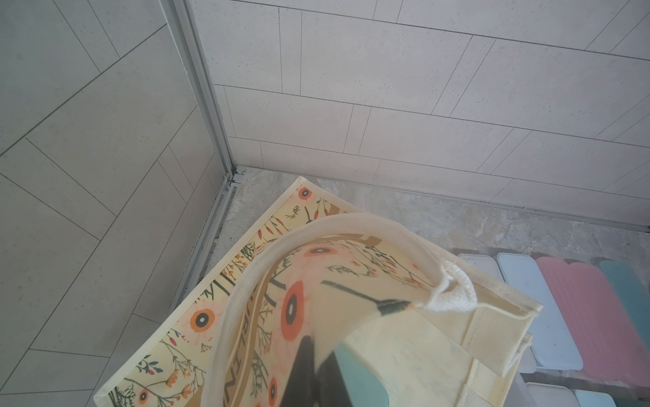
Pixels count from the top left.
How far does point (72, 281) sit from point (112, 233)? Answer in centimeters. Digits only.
6.7
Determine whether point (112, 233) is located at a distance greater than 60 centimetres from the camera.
No.
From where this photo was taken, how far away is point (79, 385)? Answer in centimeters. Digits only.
29.2
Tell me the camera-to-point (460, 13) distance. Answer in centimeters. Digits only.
33.0
